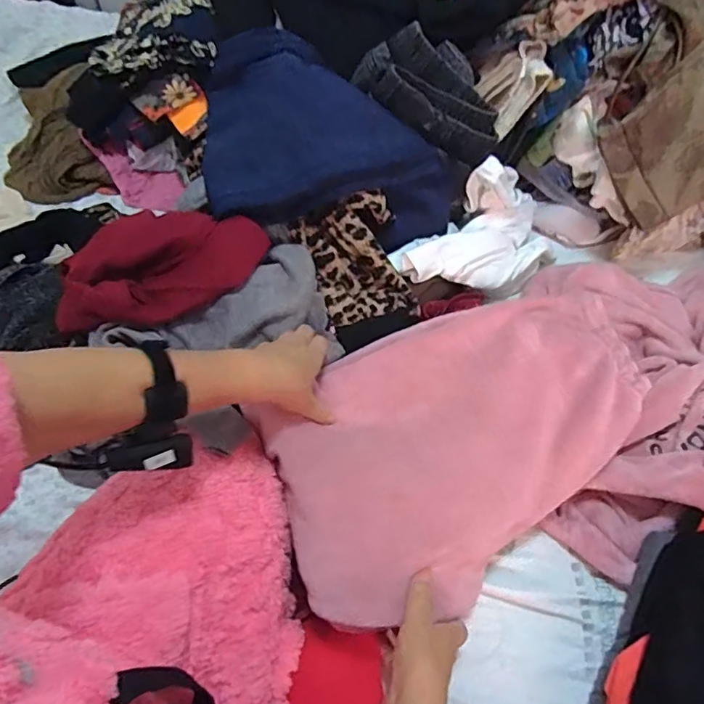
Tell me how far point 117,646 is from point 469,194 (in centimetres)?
65.1

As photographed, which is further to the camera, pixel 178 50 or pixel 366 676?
pixel 178 50

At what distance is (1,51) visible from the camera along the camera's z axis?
108.8cm

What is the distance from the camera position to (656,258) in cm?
82.5

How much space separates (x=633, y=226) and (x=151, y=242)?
661mm

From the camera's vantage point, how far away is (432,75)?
67.6cm

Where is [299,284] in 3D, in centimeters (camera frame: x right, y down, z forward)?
(-6.5, -8.2, 65.4)

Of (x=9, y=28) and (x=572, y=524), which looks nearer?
(x=572, y=524)

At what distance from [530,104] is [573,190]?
0.177 meters

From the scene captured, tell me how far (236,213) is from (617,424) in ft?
1.639

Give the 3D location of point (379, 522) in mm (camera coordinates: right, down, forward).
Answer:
(27, 166, 520)

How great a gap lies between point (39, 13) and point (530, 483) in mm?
1446

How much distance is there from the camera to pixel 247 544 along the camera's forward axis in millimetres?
500

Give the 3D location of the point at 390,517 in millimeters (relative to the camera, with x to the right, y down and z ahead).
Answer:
(37, 162, 523)

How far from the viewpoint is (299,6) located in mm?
835

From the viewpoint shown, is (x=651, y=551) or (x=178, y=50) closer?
(x=651, y=551)

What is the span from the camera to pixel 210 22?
0.827m

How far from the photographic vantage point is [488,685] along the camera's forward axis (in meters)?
0.541

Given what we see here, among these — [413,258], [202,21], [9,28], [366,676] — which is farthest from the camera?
[9,28]

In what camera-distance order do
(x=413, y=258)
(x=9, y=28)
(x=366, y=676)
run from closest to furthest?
(x=366, y=676)
(x=413, y=258)
(x=9, y=28)

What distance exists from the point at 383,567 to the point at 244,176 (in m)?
0.469

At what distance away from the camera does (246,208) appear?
0.636 metres

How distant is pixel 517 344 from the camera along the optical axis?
0.636 m
